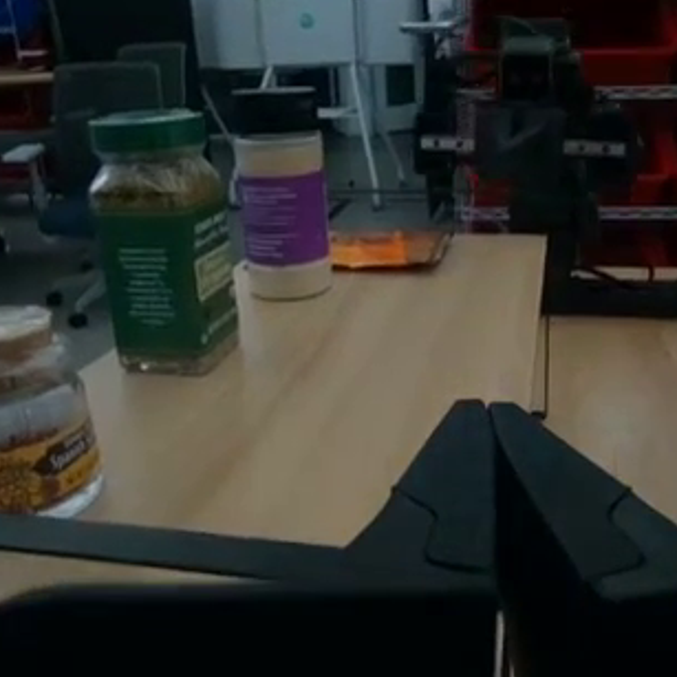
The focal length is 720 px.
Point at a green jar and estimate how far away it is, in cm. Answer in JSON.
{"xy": [157, 188], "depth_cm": 29.4}
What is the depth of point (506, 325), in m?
0.37
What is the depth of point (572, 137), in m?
0.59
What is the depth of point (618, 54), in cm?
186.9
